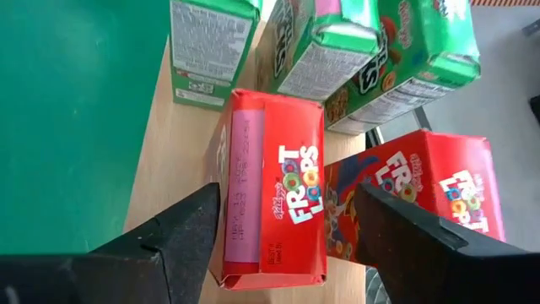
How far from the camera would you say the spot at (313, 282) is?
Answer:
~9.8 centimetres
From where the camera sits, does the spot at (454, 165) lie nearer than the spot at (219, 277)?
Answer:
no
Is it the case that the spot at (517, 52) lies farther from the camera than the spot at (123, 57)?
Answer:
yes
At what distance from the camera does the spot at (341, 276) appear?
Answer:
~22.6 centimetres
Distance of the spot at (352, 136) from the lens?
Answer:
~26.0 centimetres
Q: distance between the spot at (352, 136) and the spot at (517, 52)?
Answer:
~257.6 centimetres
